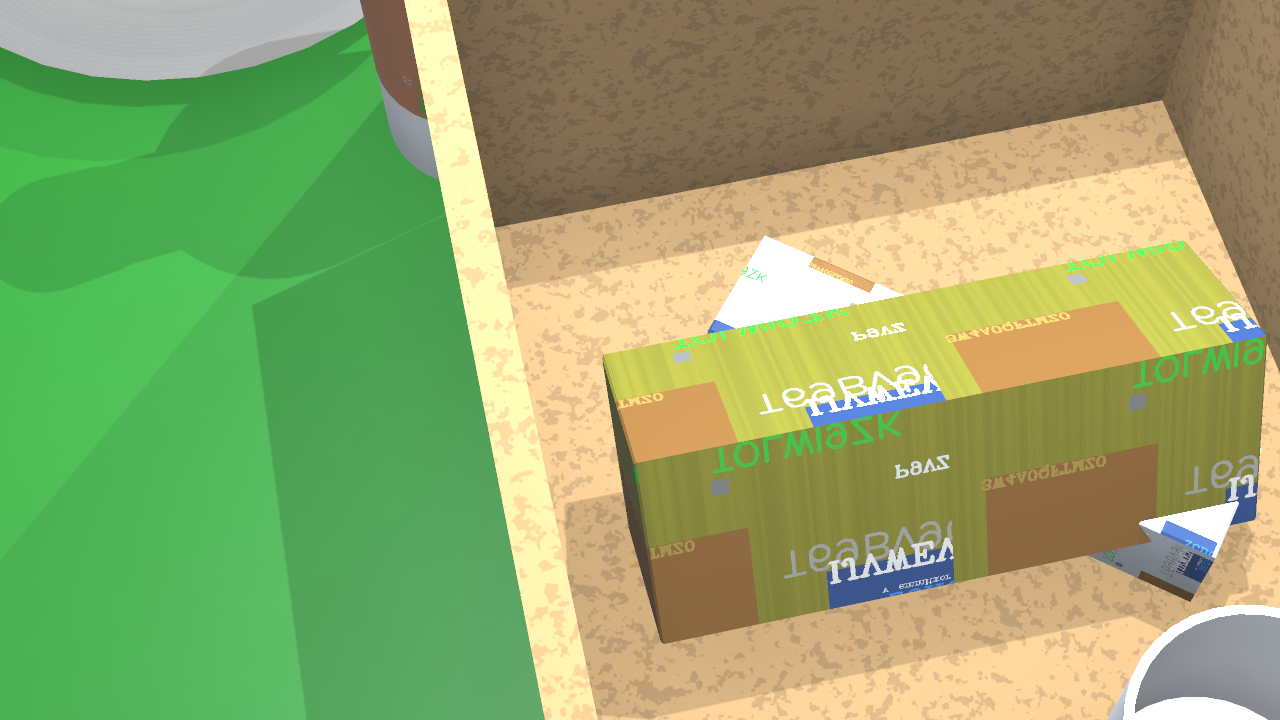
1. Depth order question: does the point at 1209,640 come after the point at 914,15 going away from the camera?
No
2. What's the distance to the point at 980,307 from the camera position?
64.4 centimetres
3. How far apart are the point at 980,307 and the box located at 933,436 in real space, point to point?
5.9 centimetres
